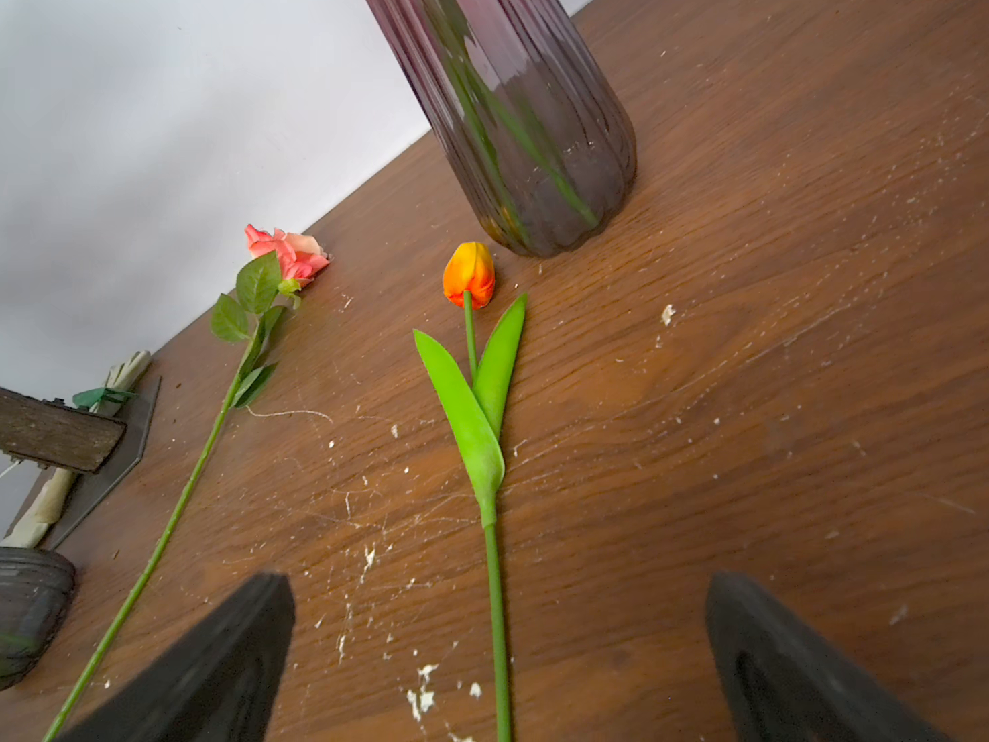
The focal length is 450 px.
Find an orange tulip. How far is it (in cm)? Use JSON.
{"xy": [469, 269], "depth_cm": 28.2}
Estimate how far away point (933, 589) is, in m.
0.122
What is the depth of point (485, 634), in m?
0.184
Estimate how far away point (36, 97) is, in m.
0.471
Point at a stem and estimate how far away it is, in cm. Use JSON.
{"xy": [107, 638], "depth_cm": 34.2}
